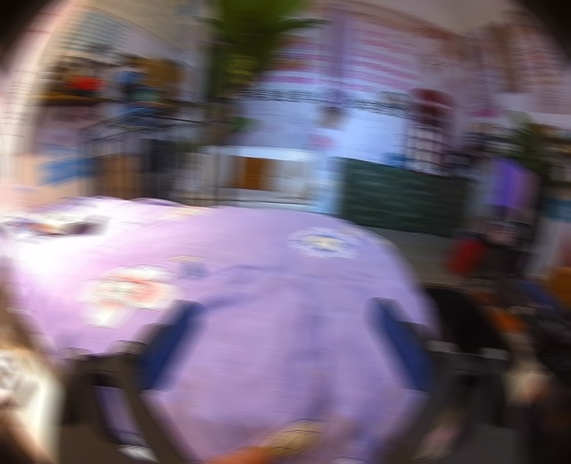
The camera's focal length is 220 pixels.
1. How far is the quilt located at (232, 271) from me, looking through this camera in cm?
35.6 cm
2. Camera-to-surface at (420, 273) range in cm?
144.5 cm
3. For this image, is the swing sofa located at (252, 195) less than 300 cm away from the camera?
yes
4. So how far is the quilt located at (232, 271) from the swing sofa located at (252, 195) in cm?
146.8 cm
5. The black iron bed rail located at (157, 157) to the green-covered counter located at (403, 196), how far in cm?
259.8 cm
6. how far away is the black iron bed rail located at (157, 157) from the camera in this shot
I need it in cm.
161.0 cm
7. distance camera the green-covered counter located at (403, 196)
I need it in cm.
224.8 cm
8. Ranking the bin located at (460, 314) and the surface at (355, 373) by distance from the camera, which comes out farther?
the bin located at (460, 314)
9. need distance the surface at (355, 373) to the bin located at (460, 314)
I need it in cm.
43.3 cm
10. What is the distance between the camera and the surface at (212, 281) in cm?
32.5 cm
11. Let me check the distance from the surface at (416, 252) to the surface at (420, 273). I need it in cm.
43.4 cm
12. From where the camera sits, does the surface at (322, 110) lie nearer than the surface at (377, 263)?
no
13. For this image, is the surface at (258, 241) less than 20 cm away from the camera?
no
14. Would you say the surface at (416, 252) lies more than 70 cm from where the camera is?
yes
